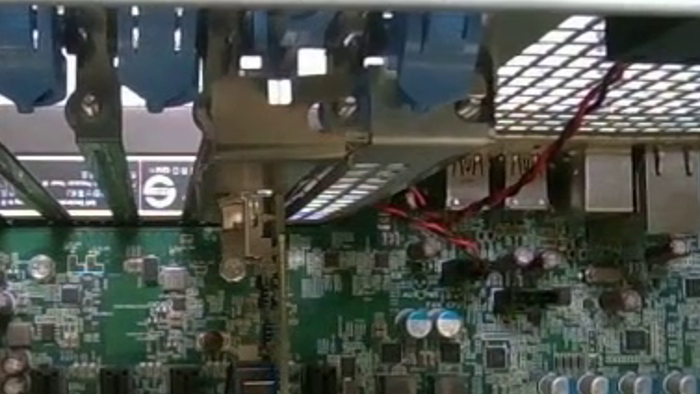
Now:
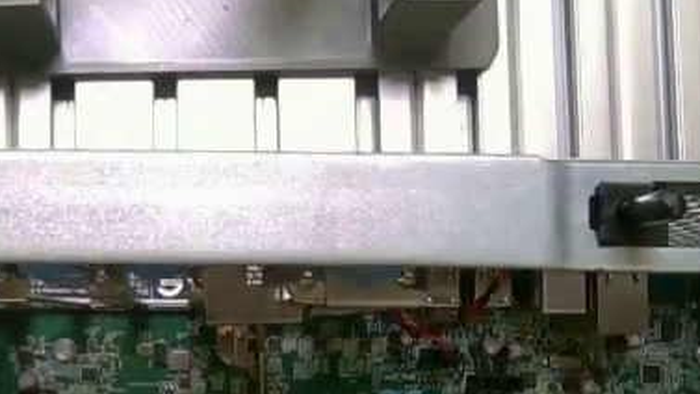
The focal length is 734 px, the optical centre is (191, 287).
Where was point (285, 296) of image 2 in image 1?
[320, 124]
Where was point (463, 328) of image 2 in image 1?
[489, 238]
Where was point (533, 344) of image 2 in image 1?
[567, 256]
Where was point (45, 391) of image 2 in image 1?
[19, 315]
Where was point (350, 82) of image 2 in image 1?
out of view
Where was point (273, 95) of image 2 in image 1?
out of view
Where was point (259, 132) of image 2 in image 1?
hidden
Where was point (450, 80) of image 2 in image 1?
out of view
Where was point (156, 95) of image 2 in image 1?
out of view
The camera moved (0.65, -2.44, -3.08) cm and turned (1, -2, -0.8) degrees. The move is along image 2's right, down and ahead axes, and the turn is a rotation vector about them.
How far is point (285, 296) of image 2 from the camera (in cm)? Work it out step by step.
Same point in image 1: (320, 124)
Lens distortion: small
Corrected for the turn = (320, 124) rotated by (-1, 2, 0.8) degrees = (348, 138)
Shift in y = 138 - 296 = -158 px
Pixels from centre = 138 - 287 = -149 px
Depth = (focal length × move down - pixels from centre × move ahead) / shift = (734 × (-2.44) - (-149) × (-3.08)) / (-158) = (-1790.96 - 458.92) / (-158) = -2249.88 / (-158) = 14.2 cm
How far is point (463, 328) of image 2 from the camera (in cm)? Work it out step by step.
Same point in image 1: (489, 238)
Lens distortion: small
Corrected for the turn = (489, 238) rotated by (-1, 2, 0.8) degrees = (520, 255)
Shift in y = 255 - 328 = -73 px
Pixels from centre = 255 - 287 = -32 px
Depth = (focal length × move down - pixels from centre × move ahead) / shift = (734 × (-2.44) - (-32) × (-3.08)) / (-73) = (-1790.96 - 98.56) / (-73) = -1889.52 / (-73) = 25.9 cm
